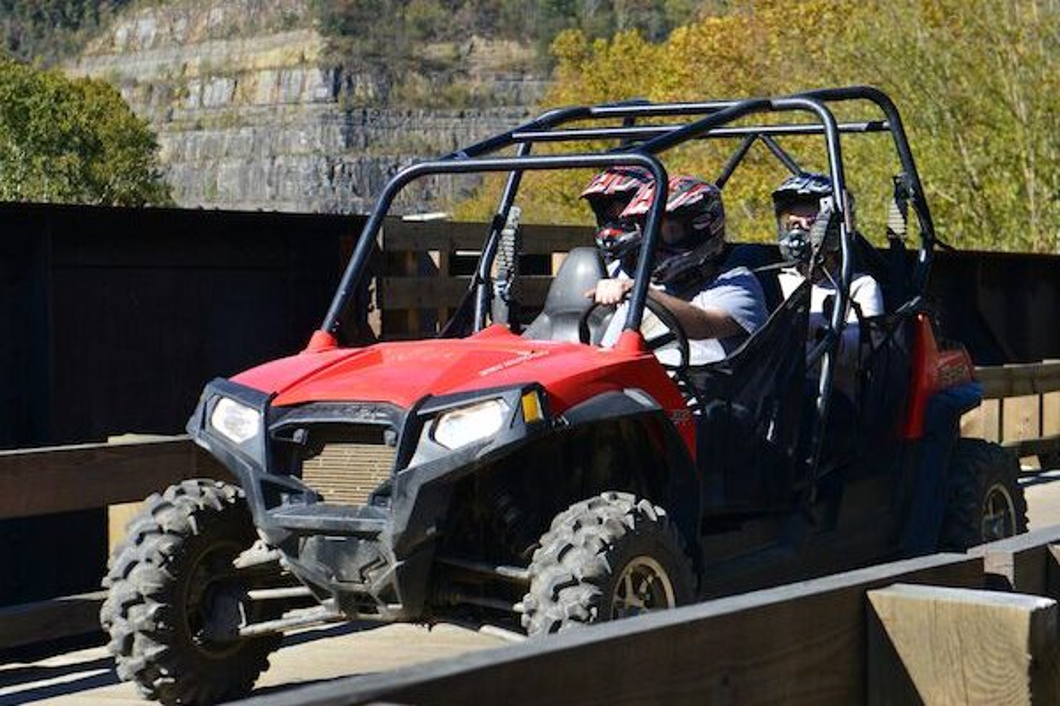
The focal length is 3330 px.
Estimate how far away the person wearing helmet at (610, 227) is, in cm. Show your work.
Edges: (645, 168), (609, 275)
True span ≈ 37.2 cm
Apparent span = √((645 - 609)² + (275 - 168)²) = 113 px
Depth = focal length × true span / apparent span = 3330 × 37.2 / 113 = 1096.2 cm
